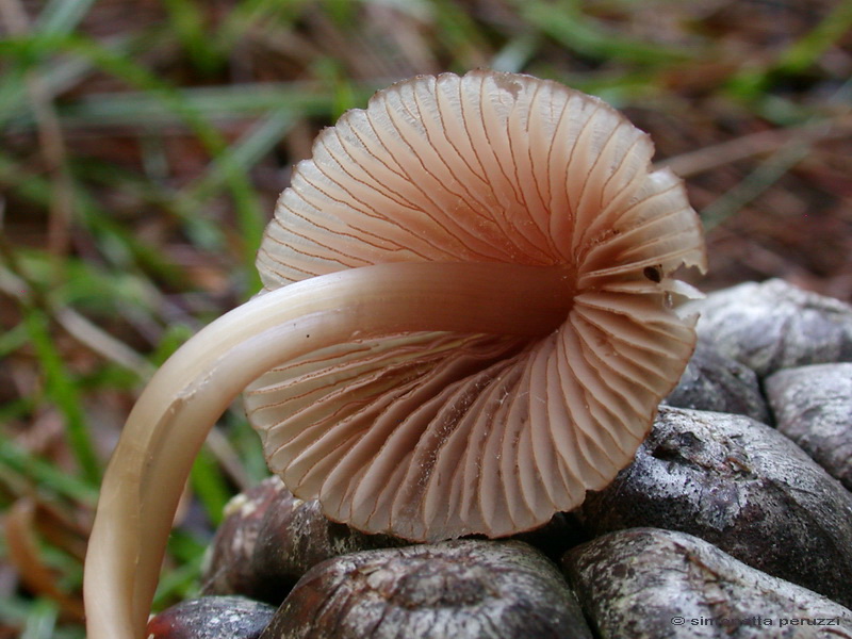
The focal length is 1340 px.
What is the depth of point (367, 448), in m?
0.078
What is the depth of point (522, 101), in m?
0.071
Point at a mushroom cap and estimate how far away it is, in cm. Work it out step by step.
Position in the image: (478, 387)
Opposite edges: (389, 530), (564, 86)
Size in the image = √((564 - 389)² + (530 - 86)²) = 477 px
True size ≈ 2.7 cm
Distance from the camera = focal length · true size / size in the image = 1340 · 2.7 / 477 = 7.6 cm
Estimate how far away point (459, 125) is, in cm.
7.4
